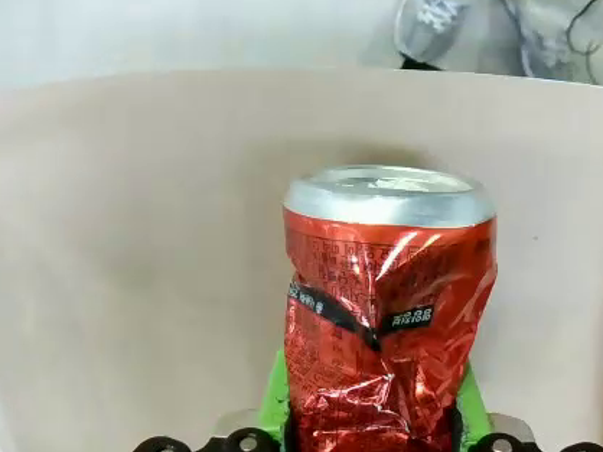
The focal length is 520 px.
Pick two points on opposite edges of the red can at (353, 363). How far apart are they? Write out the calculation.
Real size ≈ 4.2 cm
Edges: (287, 364), (465, 362)
Size in pixels = √((465 − 287)² + (364 − 362)²) = 178 px
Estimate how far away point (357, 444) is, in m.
0.119
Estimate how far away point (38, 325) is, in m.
0.158
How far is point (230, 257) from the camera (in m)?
0.155
